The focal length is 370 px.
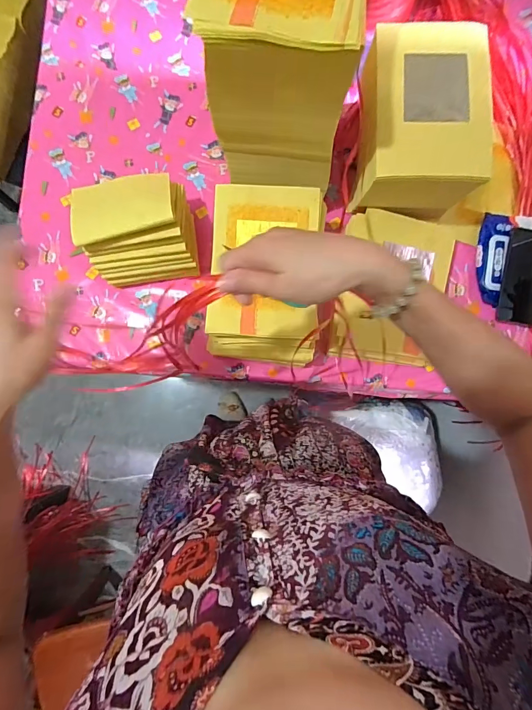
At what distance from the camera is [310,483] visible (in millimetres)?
324

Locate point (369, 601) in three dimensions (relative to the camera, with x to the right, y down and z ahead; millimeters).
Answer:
(55, 131, 196)

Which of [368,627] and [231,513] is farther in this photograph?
[231,513]

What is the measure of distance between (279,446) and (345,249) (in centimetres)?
27.6

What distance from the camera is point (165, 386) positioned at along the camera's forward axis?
4.494 ft

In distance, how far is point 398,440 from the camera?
85.8cm

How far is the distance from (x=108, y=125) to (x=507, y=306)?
879 millimetres

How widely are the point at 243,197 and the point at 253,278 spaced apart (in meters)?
0.31

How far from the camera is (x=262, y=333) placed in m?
0.54

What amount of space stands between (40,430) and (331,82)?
1408mm

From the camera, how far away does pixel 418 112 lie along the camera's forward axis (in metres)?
0.62

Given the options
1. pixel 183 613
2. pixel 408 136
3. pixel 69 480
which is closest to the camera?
pixel 183 613

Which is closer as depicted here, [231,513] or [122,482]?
[231,513]

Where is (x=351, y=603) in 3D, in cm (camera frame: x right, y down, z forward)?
(4.6, 13.3, 19.7)

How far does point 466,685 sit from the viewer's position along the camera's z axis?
0.16m

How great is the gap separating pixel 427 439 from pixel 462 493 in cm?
29.7

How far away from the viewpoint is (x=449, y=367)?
31.8cm

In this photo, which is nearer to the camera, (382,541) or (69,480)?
(382,541)

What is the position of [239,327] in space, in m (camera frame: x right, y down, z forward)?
(-0.039, -0.041, 0.536)

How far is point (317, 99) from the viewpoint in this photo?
0.42m

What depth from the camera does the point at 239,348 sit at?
0.58m

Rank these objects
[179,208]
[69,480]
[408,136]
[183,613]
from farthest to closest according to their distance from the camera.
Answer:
[69,480]
[179,208]
[408,136]
[183,613]

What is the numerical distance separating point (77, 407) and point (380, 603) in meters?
1.38
